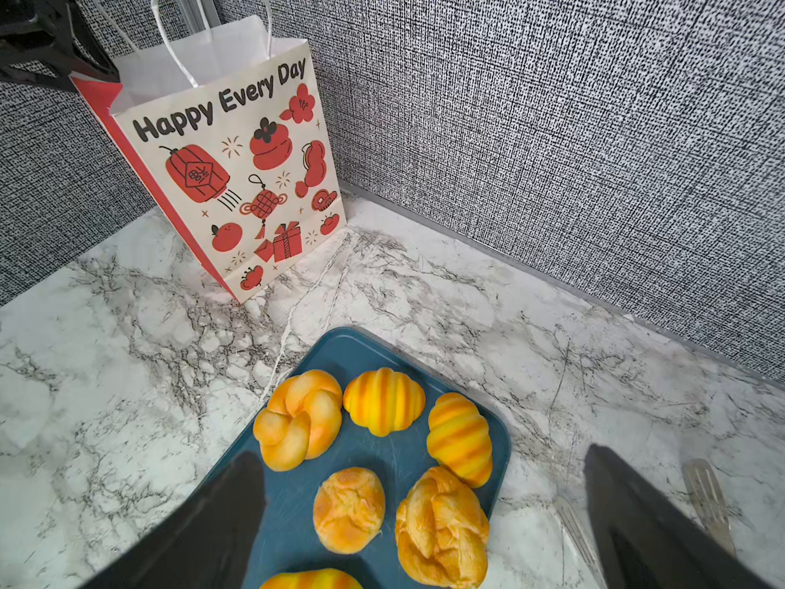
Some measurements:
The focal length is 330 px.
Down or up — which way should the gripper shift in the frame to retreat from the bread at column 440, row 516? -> up
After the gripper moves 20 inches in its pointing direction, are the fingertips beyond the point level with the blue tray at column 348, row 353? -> yep
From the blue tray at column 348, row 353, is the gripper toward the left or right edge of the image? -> right
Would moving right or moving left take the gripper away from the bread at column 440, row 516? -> left
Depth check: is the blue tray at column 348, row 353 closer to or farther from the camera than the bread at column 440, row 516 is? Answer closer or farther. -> farther
